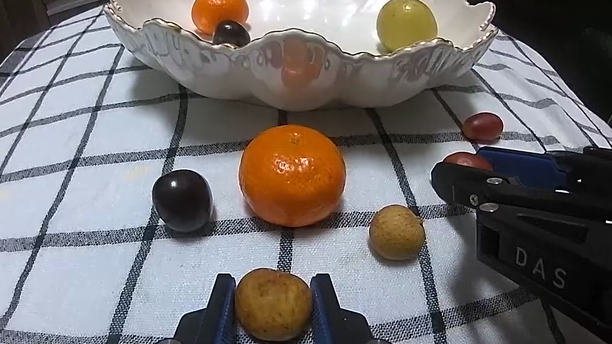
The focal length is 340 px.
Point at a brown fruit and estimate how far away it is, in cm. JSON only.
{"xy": [274, 306], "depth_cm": 10.2}
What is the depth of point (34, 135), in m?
0.193
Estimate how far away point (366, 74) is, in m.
0.141
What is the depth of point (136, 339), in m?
0.114
